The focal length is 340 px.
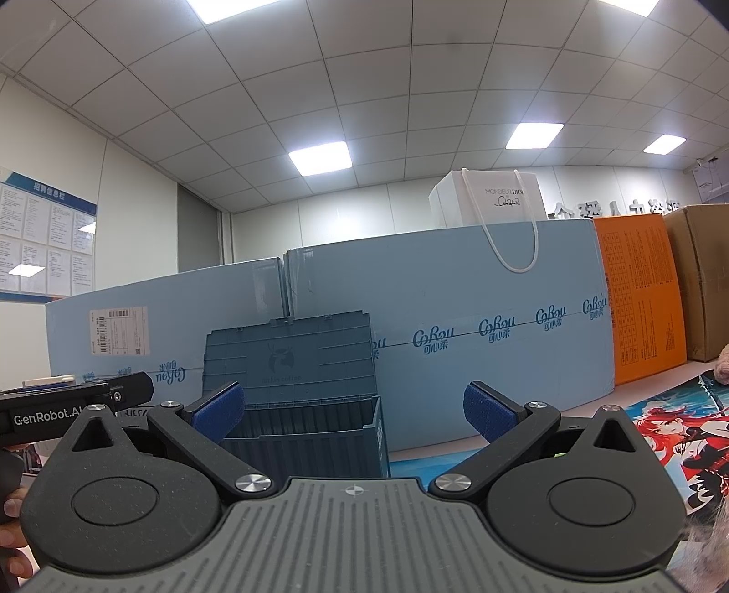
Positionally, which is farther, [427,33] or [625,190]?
[625,190]

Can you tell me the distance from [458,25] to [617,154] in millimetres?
3428

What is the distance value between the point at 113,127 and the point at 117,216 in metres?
0.743

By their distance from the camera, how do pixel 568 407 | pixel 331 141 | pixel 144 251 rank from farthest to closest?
pixel 331 141 > pixel 144 251 > pixel 568 407

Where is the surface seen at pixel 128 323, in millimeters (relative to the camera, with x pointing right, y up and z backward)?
(-338, -31, -435)

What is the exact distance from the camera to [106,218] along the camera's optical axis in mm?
2070

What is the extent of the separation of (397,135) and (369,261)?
303.3 cm

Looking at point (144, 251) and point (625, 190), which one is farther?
point (625, 190)

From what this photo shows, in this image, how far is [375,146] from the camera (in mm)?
3154

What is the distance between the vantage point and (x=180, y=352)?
1.425 ft

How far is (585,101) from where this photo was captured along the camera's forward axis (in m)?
2.241

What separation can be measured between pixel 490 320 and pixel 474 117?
3.047m

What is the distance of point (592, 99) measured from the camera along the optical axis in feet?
7.155

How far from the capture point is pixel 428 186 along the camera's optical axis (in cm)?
403.4

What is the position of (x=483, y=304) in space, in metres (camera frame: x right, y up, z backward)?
(0.166, -0.001, -0.408)

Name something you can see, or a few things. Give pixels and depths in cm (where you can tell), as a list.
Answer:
- orange box (643, 301): 41.8 cm
- white paper bag (492, 201): 44.1 cm
- anime-print mat (675, 434)
- brown carton (702, 283)

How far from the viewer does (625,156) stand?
3.273 meters

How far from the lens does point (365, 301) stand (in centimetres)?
41.3
